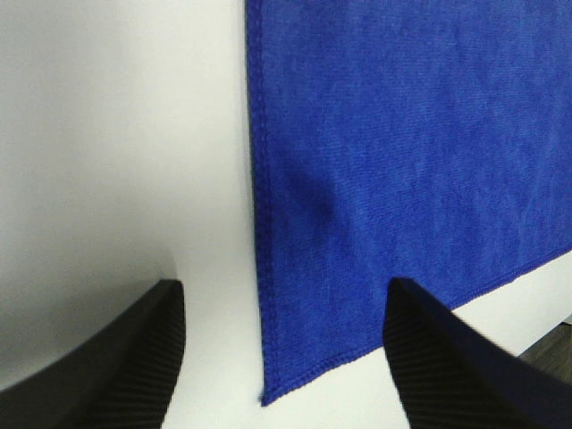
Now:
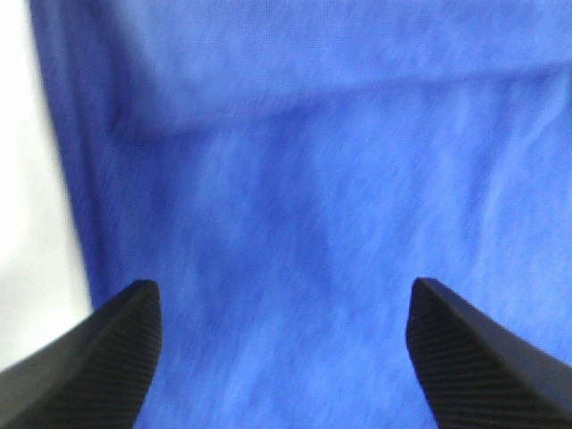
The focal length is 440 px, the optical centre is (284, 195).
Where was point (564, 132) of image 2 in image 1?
out of view
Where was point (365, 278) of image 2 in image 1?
out of view
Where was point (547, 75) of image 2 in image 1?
out of view
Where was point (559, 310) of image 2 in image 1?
out of view
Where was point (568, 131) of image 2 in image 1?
out of view
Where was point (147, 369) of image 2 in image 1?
on the gripper
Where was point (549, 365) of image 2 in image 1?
on the gripper
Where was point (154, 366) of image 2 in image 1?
on the gripper
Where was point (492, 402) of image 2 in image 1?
on the gripper
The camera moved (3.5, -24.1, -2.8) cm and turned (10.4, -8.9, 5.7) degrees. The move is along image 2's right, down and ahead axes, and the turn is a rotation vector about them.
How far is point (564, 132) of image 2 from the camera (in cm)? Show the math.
Same point in image 1: out of view, so can't triangulate
Depth by eye ≈ 27.7 cm
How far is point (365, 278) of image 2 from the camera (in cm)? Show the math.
Same point in image 1: out of view, so can't triangulate
Depth by eye ≈ 19.8 cm
